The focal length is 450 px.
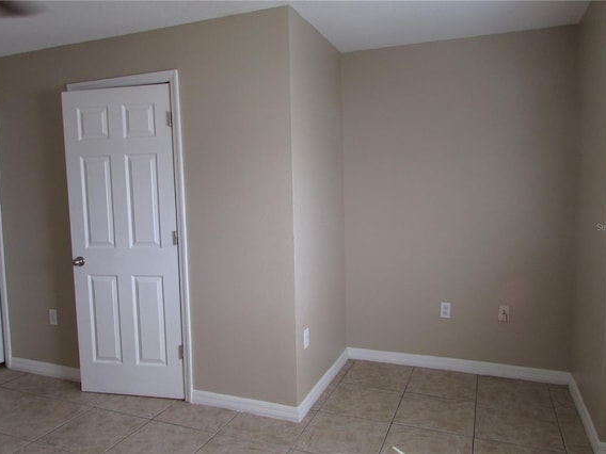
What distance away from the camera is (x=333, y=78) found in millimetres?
3265

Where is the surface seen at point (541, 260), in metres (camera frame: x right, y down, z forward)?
(1.60, 0.23, 3.07)

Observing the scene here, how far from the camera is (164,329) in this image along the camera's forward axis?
9.52ft

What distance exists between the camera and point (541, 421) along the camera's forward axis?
8.58 ft

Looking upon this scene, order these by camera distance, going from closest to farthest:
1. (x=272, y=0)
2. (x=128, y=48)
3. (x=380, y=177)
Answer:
(x=272, y=0)
(x=128, y=48)
(x=380, y=177)

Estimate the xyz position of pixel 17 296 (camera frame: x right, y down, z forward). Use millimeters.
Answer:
(-2208, 541, 3451)

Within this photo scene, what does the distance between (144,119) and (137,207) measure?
55cm

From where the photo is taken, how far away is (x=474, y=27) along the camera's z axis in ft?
9.58

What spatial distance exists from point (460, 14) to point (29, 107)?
118 inches

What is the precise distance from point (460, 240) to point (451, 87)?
107cm

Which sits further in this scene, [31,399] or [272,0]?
[31,399]

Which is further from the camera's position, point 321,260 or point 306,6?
point 321,260

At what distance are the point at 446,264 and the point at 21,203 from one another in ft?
10.4

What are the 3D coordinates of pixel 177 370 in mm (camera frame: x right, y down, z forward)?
(-809, 926, 2899)

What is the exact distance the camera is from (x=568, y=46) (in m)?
2.92

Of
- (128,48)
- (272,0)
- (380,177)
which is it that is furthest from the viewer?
(380,177)

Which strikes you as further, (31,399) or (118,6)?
(31,399)

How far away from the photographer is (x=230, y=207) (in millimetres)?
2702

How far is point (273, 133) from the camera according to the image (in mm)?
2581

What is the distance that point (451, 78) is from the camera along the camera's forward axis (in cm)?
318

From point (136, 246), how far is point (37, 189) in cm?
104

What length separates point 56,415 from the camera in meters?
2.77

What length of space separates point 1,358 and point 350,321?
9.09 feet
